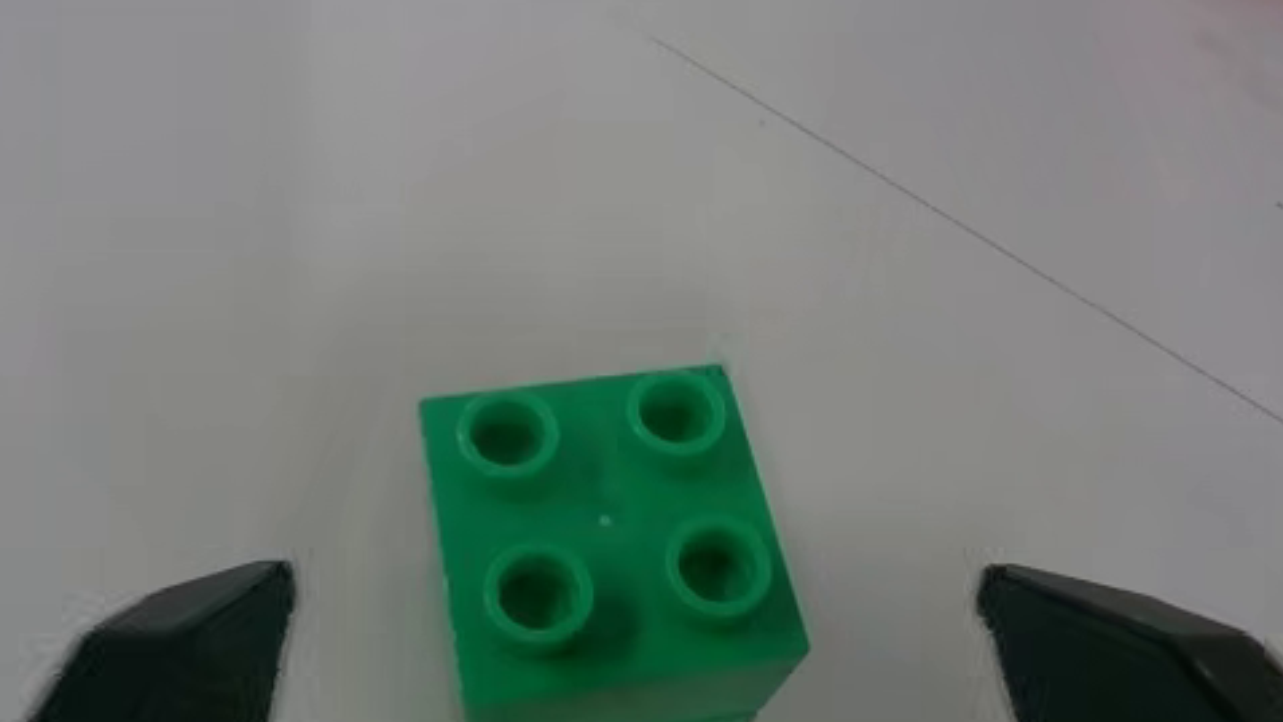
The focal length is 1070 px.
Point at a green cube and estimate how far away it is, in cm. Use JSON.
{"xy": [610, 570], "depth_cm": 10.1}
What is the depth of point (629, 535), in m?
0.103
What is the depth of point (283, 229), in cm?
15.9
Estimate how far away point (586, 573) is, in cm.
9.7
